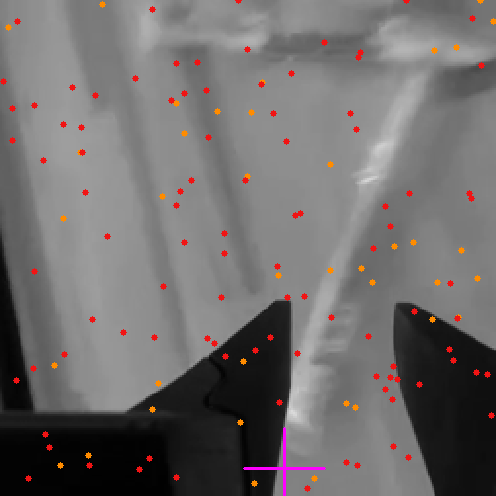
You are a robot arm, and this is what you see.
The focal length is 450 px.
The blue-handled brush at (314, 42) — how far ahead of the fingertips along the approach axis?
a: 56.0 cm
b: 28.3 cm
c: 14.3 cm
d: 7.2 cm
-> c
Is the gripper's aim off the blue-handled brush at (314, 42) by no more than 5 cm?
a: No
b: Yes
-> a
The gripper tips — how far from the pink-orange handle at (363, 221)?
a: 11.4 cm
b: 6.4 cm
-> a
